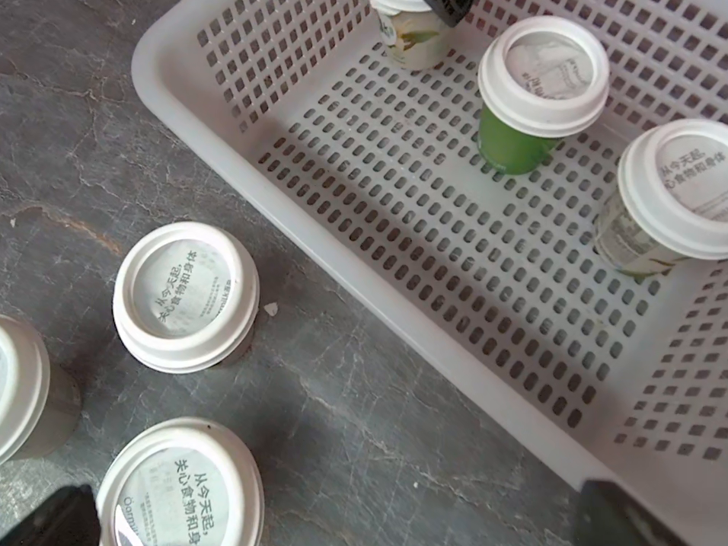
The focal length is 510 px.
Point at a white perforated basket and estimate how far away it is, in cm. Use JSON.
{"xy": [689, 387], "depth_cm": 25.5}
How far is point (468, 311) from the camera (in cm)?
31.7
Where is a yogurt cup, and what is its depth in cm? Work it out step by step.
Location: (694, 199)
Endpoints: (666, 124), (695, 257)
Size in the image = √((695 - 666)² + (257 - 124)²) = 136 px
Physical size ≈ 6.6 cm
Distance from the camera = focal length · physical size / size in the image = 510 · 6.6 / 136 = 24.8 cm
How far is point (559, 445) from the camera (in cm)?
19.2
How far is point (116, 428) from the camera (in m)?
0.30
